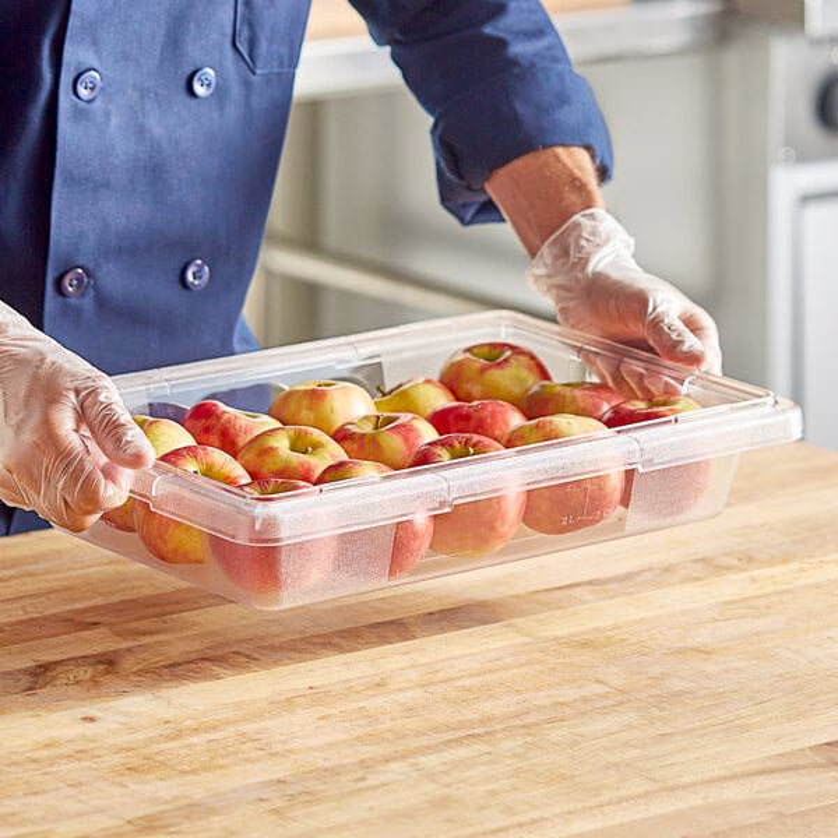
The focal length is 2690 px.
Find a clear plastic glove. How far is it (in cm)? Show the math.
Pixel: (620, 300)
Opposite edges: (550, 238), (719, 372)
Apparent size = √((719 - 550)² + (372 - 238)²) = 216 px
True size ≈ 16.1 cm
Depth = focal length × true size / apparent size = 2690 × 16.1 / 216 = 200.5 cm
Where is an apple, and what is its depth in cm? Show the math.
Pixel: (274, 557)
Opposite edges: (210, 545), (334, 560)
Apparent size = √((334 - 210)² + (560 - 545)²) = 125 px
True size ≈ 7.5 cm
Depth = focal length × true size / apparent size = 2690 × 7.5 / 125 = 161.4 cm
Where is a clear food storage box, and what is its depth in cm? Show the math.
Pixel: (450, 489)
Opposite edges: (87, 534), (796, 428)
Apparent size = √((796 - 87)² + (534 - 428)²) = 717 px
True size ≈ 44.8 cm
Depth = focal length × true size / apparent size = 2690 × 44.8 / 717 = 168.1 cm
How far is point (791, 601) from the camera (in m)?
1.73
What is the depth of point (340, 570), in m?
1.62
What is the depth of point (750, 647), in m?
1.66
